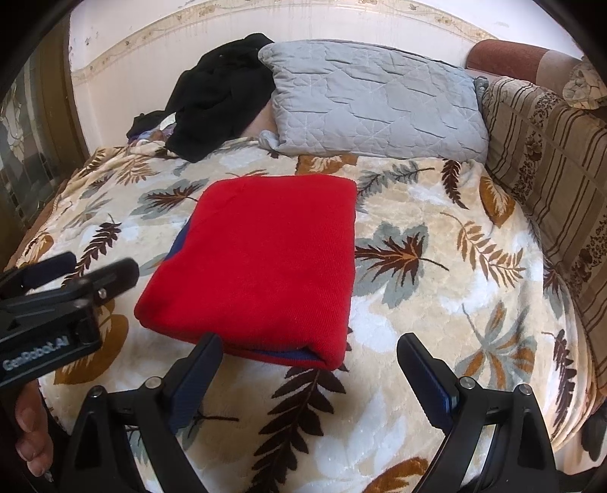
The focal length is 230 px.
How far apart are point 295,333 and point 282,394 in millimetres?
56

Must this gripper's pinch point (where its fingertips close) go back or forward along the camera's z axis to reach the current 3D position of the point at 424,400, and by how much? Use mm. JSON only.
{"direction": "back", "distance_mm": 53}

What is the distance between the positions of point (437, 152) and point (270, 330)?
52.6cm

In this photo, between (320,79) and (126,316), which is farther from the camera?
(320,79)

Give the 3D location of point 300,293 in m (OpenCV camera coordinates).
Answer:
(-0.006, 0.021, 0.189)

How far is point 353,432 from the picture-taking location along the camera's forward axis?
0.15 meters

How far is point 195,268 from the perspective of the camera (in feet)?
0.67

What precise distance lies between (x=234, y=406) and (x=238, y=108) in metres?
0.64

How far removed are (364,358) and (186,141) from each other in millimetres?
634

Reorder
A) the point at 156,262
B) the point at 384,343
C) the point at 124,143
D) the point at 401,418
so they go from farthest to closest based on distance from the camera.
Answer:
1. the point at 124,143
2. the point at 156,262
3. the point at 384,343
4. the point at 401,418

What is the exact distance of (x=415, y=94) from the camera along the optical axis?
0.40m

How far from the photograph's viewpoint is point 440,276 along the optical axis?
10.20 inches

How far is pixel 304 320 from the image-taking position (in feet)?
0.56

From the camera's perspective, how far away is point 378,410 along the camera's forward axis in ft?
0.53

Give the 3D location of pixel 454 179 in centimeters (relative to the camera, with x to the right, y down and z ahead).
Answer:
(30.6, -18.4, 39.3)

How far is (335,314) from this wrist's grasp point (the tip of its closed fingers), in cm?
5.3

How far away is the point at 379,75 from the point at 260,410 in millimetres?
653

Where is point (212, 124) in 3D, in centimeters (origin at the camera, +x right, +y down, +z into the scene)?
(-24.9, -37.1, 48.8)

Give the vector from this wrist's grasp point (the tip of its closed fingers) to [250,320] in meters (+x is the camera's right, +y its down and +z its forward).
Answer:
(-0.046, 0.005, 0.048)

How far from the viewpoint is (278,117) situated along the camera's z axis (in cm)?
42.6

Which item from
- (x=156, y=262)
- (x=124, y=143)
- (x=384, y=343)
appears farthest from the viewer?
(x=124, y=143)

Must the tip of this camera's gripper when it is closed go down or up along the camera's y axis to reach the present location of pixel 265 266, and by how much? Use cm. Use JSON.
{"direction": "up", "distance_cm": 3.7}

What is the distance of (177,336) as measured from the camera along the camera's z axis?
0.612ft

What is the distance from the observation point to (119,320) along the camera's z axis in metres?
0.20

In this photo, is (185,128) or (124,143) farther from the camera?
(124,143)

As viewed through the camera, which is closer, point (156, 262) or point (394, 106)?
point (156, 262)
